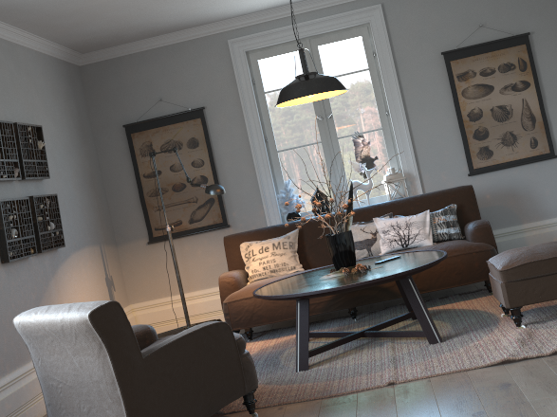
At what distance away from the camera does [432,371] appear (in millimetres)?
4481

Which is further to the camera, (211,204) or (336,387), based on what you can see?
(211,204)

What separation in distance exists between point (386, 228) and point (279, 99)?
1751 mm

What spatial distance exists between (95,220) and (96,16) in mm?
1878

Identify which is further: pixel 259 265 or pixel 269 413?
pixel 259 265

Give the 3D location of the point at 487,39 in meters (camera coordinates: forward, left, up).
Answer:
(7.46, -1.86, 1.51)

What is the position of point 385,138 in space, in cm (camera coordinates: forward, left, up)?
(763, -97, 64)

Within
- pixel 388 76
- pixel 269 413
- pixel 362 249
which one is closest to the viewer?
pixel 269 413

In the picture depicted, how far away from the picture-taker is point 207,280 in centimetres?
783

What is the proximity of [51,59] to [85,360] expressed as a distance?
3.95 metres

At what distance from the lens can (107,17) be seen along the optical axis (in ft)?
21.6

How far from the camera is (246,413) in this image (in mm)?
4510

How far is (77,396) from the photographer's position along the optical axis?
4077 millimetres

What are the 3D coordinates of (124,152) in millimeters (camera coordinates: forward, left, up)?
(7860, 1440, 530)

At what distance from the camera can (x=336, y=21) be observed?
7.57 meters

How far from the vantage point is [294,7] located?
7573 millimetres

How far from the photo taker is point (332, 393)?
447cm

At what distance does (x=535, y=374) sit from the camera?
4066 mm

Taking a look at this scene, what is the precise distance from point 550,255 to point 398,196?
8.48 feet

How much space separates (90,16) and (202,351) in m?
3.38

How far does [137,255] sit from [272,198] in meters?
1.39

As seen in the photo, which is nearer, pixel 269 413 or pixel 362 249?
pixel 269 413

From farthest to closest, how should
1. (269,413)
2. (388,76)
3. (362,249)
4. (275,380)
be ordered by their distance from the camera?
(388,76), (362,249), (275,380), (269,413)
